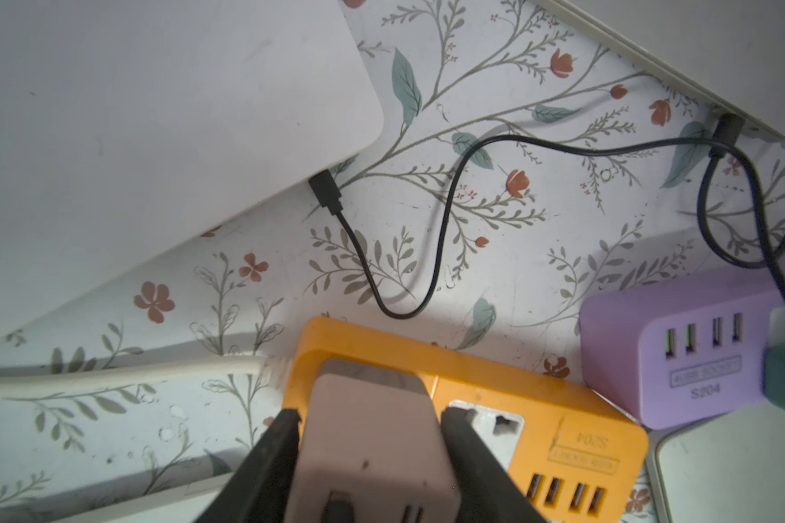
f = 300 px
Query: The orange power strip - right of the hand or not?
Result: yes
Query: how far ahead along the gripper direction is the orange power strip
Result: approximately 18 mm
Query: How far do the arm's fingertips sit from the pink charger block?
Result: approximately 31 mm
